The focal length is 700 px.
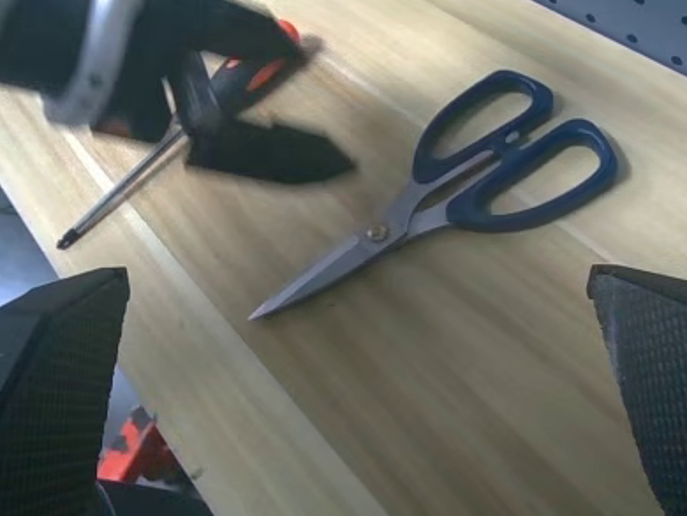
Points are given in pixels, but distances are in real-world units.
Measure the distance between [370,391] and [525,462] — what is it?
65 millimetres

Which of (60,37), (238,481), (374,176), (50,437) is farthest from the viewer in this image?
(374,176)

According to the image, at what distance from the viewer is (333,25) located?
0.409 metres

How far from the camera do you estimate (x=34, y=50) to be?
8.06 inches

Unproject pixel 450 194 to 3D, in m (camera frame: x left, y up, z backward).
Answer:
(-0.050, 0.030, -0.334)

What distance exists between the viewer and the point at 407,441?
28.2 cm

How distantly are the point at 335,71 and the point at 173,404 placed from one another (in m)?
0.202

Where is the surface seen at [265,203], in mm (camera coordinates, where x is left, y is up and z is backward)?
(40, 28, -354)

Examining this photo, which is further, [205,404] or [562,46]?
[562,46]

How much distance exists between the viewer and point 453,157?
33.8 cm

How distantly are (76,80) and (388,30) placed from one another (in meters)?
0.226

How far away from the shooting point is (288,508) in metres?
0.279

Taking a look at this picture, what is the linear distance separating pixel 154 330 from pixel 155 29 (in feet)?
0.523

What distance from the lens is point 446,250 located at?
0.319m

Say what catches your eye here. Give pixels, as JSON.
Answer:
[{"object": "slim screwdriver", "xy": [162, 152]}]

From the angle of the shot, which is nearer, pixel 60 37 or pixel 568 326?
pixel 60 37

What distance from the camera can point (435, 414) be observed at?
0.285 m

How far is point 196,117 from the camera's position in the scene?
24.4 cm
